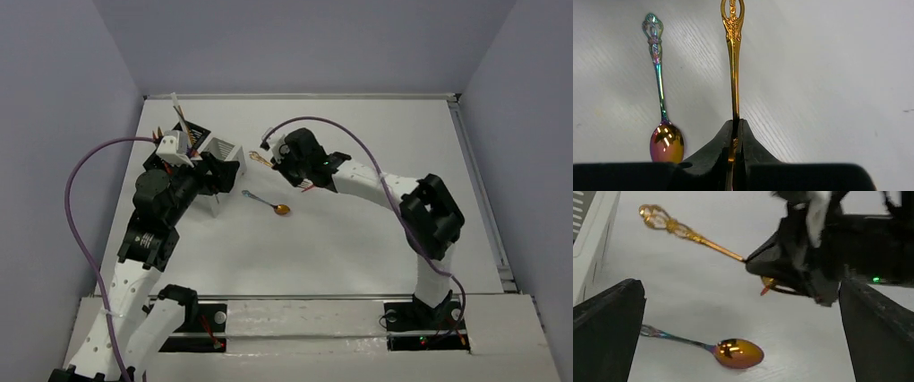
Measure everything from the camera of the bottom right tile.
Distance from the jaw tips to the spoon located at (723, 349) along the approach axis? Tell me briefly.
Still 3.7 inches.
State whether the spoon located at (723, 349) appears left or right of the gripper. Tell me briefly.
For the spoon located at (723, 349), it's left.
